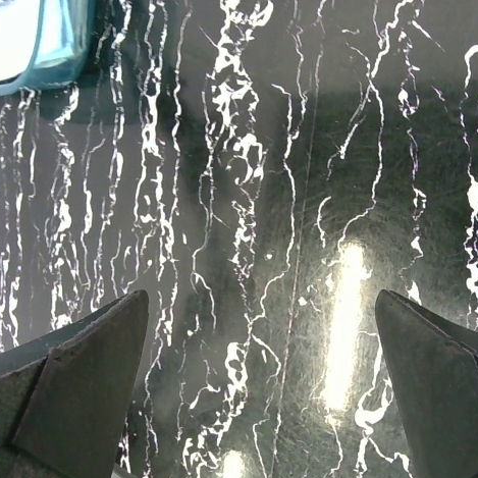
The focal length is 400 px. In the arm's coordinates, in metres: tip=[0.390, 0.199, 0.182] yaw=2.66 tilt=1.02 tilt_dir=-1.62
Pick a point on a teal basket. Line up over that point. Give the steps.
Teal basket: pixel (56, 68)
Spot straight below the gripper: (394, 276)
Offset right in the image ~ -0.362 m
Offset up in the image ~ 0.231 m
Image right, in the arm's axes = (cos(yaw), sin(yaw)) = (cos(2.66), sin(2.66)) = (-0.886, 0.463)
Image up, in the arm's axes = (-sin(yaw), cos(yaw)) = (-0.463, -0.886)
Move = offset right * image right + offset up * image up = -0.362 * (-0.886, 0.463) + 0.231 * (-0.463, -0.886) = (0.214, -0.372) m
New position = tip + move = (0.390, 0.199) + (0.214, -0.372) = (0.604, -0.173) m
Distance to move = sqrt(0.214**2 + (-0.372)**2) = 0.429 m
Already lined up (within 0.02 m)? 0.429 >= 0.02, so no
